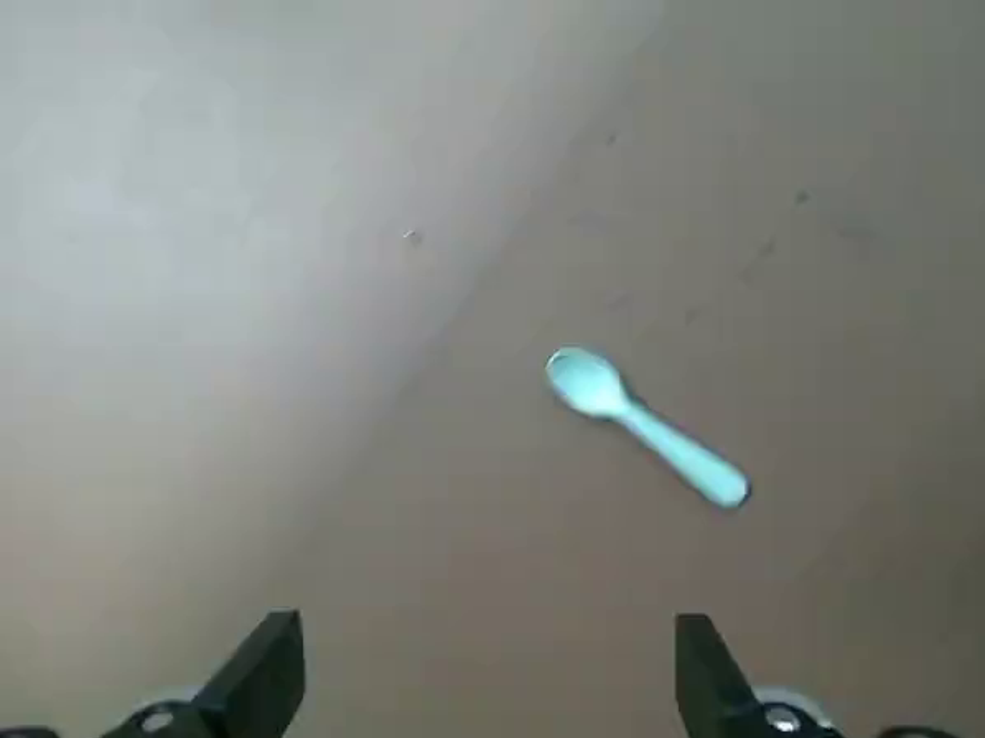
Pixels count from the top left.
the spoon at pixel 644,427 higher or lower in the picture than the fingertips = higher
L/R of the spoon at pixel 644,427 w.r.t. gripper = right
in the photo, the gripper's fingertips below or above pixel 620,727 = above
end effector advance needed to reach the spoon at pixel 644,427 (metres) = 0.268
